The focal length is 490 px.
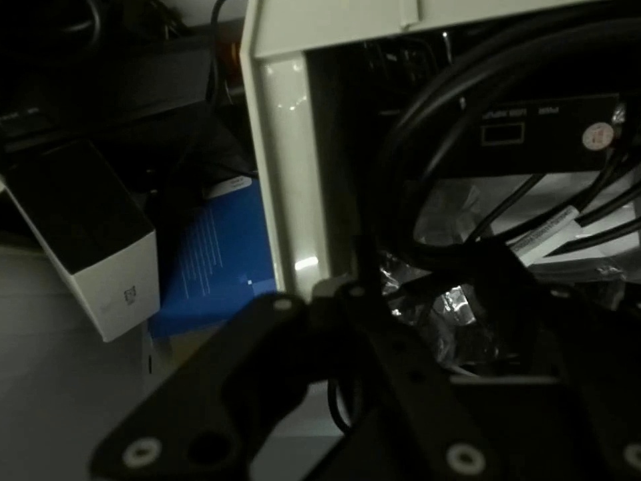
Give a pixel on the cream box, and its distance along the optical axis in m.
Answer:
(288, 147), 0.159 m

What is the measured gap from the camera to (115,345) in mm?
438

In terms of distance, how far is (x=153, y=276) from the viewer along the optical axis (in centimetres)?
32.6

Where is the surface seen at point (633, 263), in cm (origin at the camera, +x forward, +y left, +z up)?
(28.7, -18.8, -1.4)

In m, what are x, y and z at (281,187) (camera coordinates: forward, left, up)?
(0.164, 0.013, 0.018)

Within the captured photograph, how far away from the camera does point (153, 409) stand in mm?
85

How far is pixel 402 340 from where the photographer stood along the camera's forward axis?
96 mm

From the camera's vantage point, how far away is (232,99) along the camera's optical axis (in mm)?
268

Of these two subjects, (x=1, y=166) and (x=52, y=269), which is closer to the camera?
(x=1, y=166)

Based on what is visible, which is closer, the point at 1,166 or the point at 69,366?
the point at 1,166

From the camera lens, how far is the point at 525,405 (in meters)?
0.087

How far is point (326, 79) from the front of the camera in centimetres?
17.1

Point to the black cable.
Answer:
(392, 193)

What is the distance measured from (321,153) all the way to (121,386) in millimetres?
369

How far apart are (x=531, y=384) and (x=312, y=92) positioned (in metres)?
0.106

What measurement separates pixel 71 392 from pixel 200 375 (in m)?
0.362

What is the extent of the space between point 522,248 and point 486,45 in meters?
0.117

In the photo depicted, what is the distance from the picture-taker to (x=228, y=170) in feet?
1.168

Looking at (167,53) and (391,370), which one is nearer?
(391,370)
